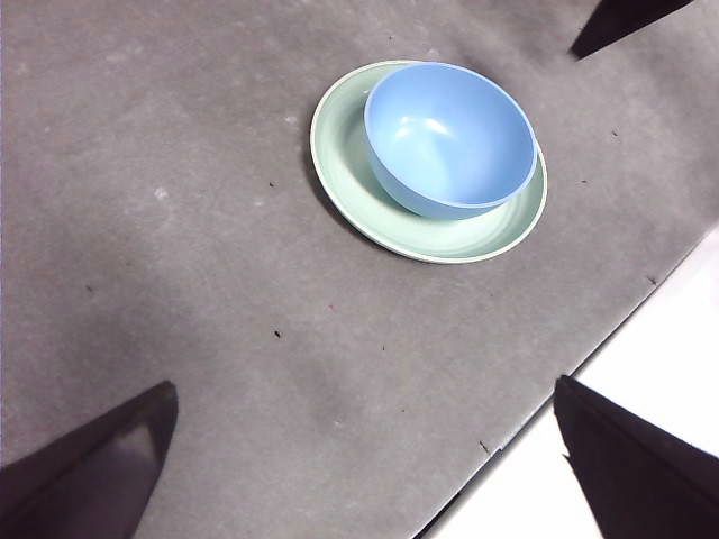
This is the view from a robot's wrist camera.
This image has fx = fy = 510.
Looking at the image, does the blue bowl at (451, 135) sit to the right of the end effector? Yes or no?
Yes.
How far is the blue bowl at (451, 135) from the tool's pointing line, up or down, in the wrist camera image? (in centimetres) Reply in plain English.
Go 2.6cm up.
